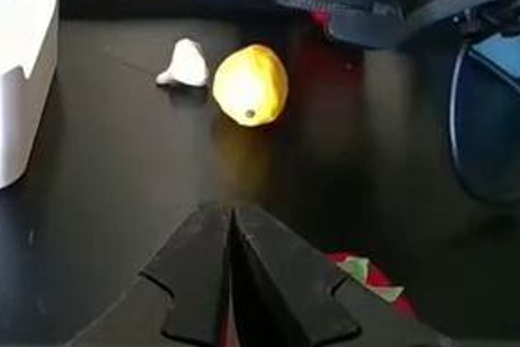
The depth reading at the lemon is 39.2 cm.
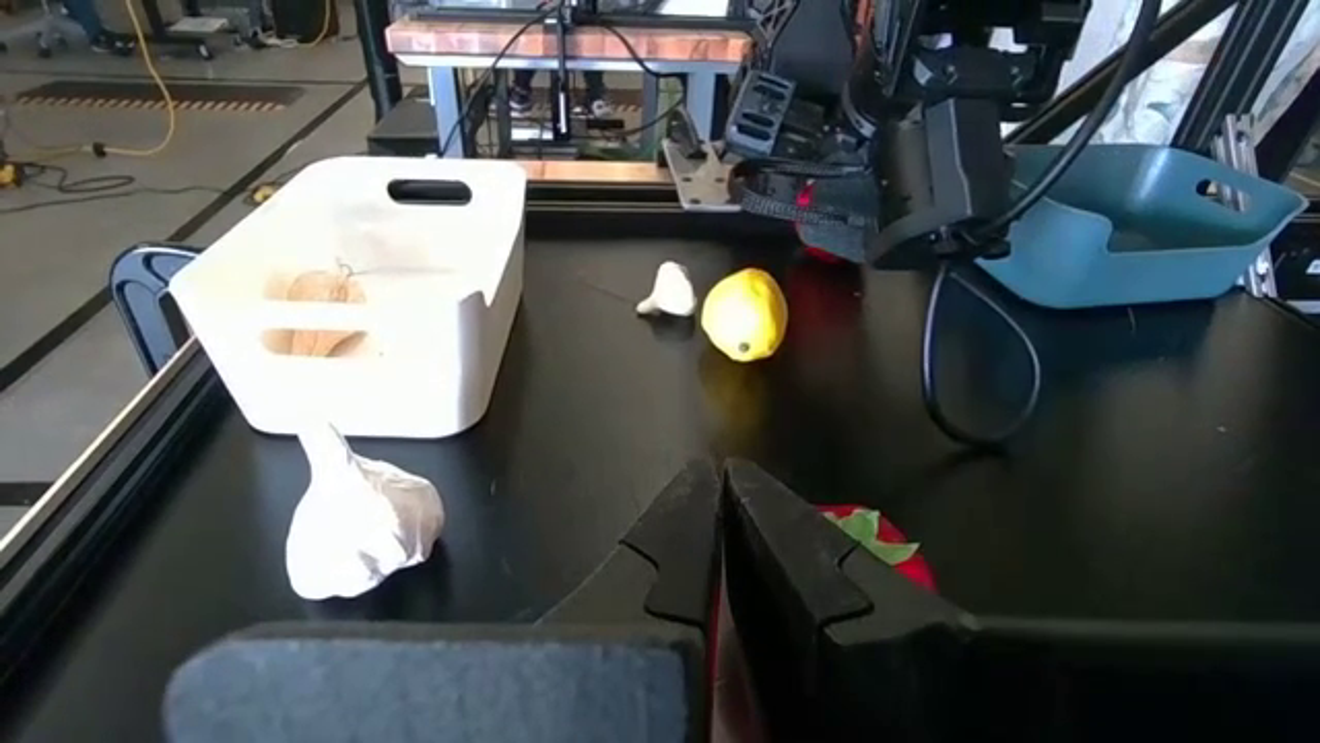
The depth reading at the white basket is 47.0 cm.
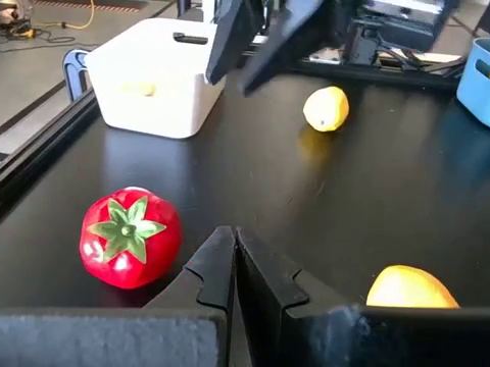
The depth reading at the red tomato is 20.9 cm.
